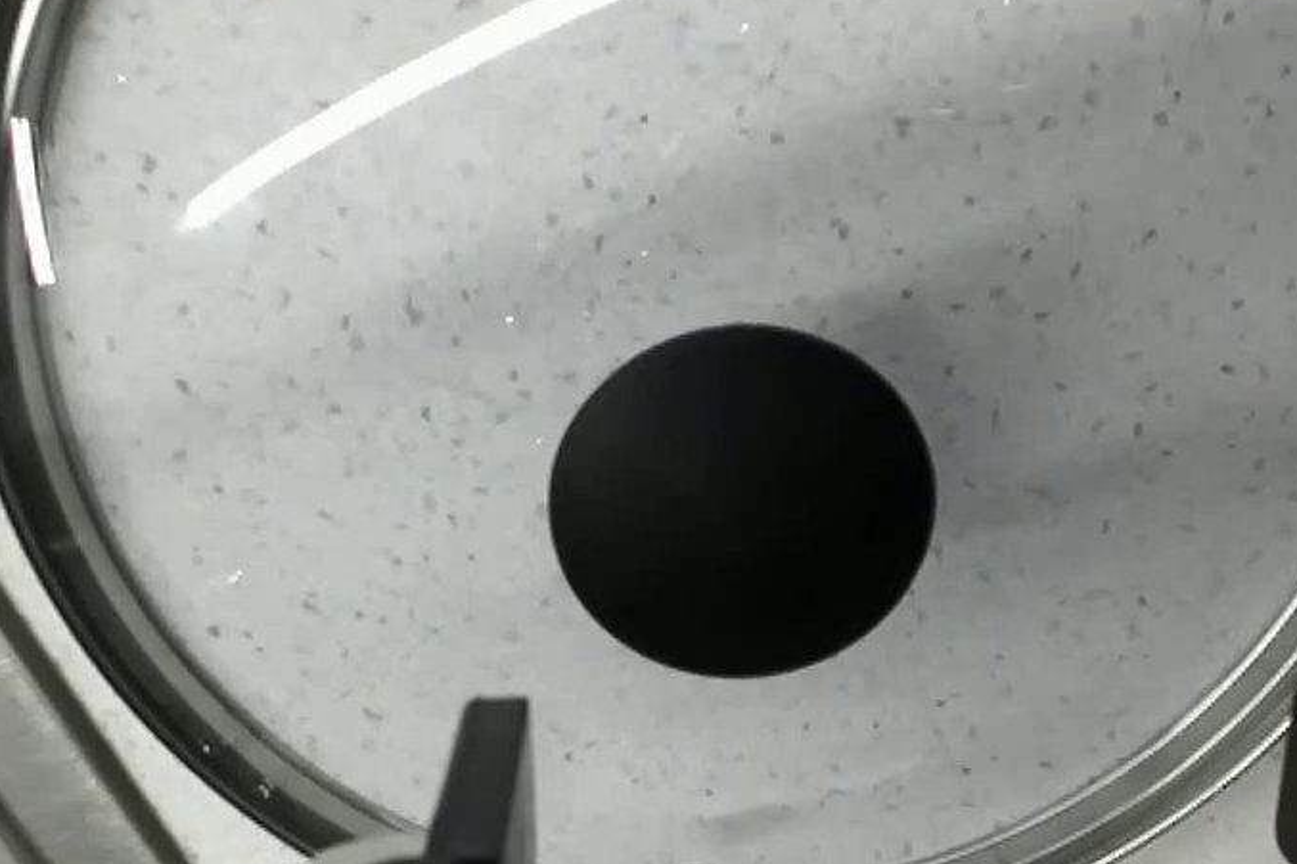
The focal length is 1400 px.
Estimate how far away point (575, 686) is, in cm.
30.3
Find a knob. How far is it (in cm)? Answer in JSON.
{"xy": [742, 502], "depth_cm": 20.9}
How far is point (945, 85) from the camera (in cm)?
24.4
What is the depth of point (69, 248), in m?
0.258
